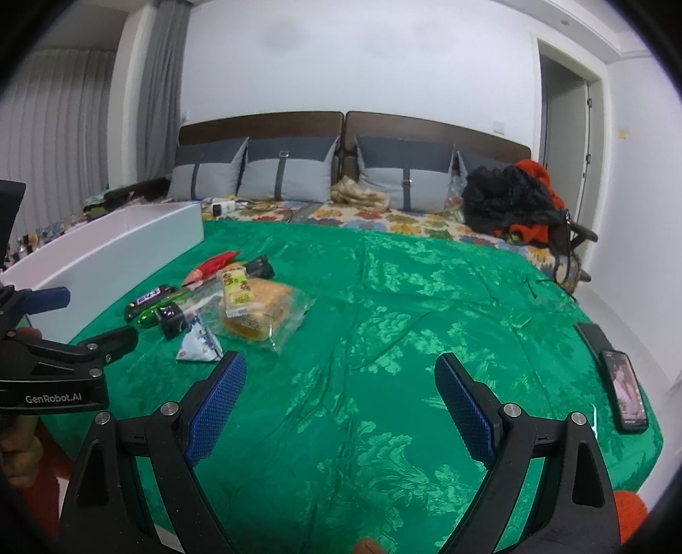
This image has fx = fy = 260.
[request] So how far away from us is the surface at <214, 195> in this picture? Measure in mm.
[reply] 1465 mm or so.
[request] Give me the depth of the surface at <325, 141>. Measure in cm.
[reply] 143.2 cm or so.
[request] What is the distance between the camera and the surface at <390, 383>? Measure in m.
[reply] Roughly 0.258 m.
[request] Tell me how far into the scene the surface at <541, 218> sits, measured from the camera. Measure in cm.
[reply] Estimated at 98.2 cm.
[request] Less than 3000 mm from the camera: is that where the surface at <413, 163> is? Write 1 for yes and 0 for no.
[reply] 1
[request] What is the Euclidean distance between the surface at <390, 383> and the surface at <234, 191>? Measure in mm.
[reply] Somewhere around 1579 mm.
